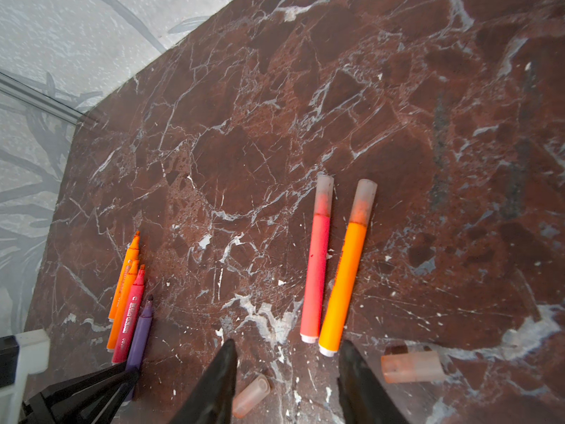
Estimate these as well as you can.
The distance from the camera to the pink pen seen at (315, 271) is 0.201 metres.
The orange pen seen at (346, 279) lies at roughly 0.187 metres from the camera.
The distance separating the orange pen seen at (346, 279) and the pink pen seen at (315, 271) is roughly 0.027 metres.
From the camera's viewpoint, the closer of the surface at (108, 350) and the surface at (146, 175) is the surface at (108, 350).
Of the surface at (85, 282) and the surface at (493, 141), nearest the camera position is the surface at (493, 141).
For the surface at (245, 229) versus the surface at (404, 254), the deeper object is the surface at (245, 229).
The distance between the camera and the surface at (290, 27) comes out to 0.304 metres.
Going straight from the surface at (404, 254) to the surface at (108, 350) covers 0.387 metres.
